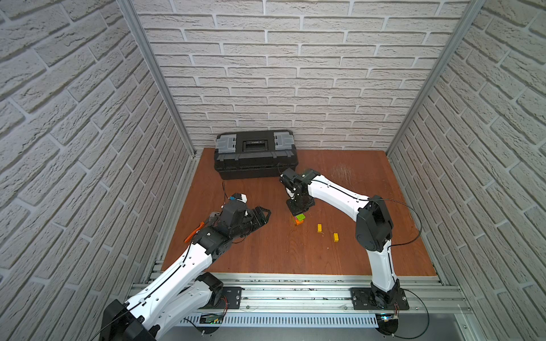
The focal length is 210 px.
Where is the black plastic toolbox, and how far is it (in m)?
(271, 153), 0.986 m
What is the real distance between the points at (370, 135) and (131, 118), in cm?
113.9
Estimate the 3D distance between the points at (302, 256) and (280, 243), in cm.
10.6
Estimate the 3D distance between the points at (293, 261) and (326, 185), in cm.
40.9
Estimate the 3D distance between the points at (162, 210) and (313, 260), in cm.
72.7
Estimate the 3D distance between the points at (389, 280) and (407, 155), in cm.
72.3
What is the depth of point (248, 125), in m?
1.12
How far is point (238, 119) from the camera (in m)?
1.10
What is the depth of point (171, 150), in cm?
104.5
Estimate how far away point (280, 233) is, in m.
0.92
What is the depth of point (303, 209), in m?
0.80
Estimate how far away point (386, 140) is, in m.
1.21
